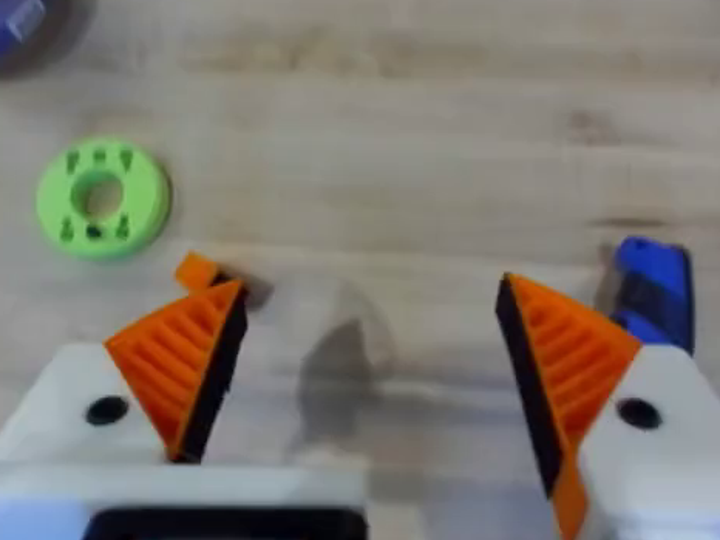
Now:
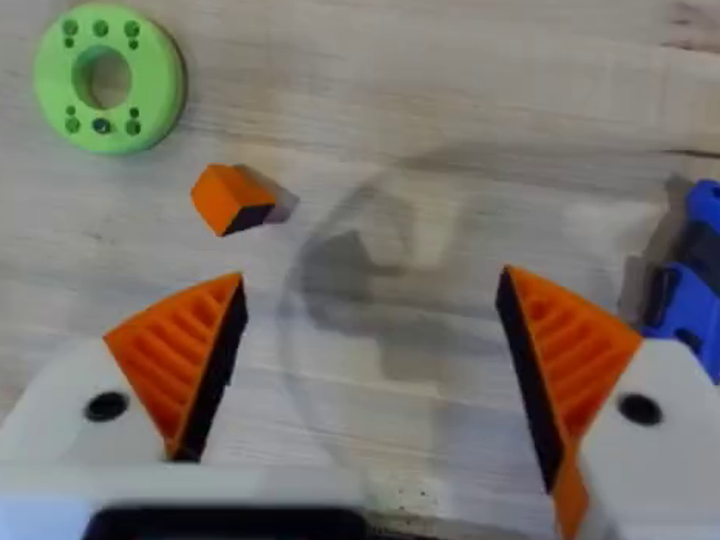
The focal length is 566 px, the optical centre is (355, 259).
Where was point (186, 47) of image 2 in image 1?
[172, 170]
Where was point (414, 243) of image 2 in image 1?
[382, 321]
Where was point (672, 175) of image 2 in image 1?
[602, 242]
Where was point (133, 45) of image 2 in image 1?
[127, 167]
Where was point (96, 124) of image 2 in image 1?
[89, 231]
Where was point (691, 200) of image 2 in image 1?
[620, 255]
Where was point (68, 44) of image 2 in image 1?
[70, 170]
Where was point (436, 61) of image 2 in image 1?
[385, 165]
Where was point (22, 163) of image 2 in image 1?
[17, 276]
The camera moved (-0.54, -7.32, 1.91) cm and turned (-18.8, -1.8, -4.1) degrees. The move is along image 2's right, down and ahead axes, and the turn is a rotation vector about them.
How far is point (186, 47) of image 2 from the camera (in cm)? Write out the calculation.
In image 1: (172, 170)
Lens distortion: small
With the camera's turn undone = (172, 170) rotated by (18.8, 1.8, 4.1) degrees = (186, -51)
Disparity in y = -51 - 47 = -98 px
Pixels from centre = -51 - 259 = -310 px
Depth = (focal length · move down - pixels from centre · move ahead) / disparity = (566 · (-7.32) - (-310) · 1.91) / (-98) = (-4143.12 - (-592.1)) / (-98) = -3551.02 / (-98) = 36.2 cm
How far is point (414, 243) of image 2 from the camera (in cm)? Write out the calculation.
In image 1: (382, 321)
Lens distortion: small
With the camera's turn undone = (382, 321) rotated by (18.8, 1.8, 4.1) degrees = (403, 136)
Disparity in y = 136 - 243 = -107 px
Pixels from centre = 136 - 259 = -123 px
Depth = (focal length · move down - pixels from centre · move ahead) / disparity = (566 · (-7.32) - (-123) · 1.91) / (-107) = (-4143.12 - (-234.93)) / (-107) = -3908.19 / (-107) = 36.5 cm
